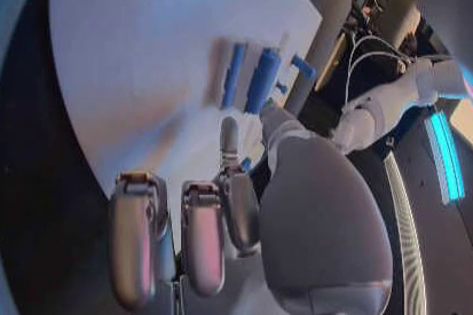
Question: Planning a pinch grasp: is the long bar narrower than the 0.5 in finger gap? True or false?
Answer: false

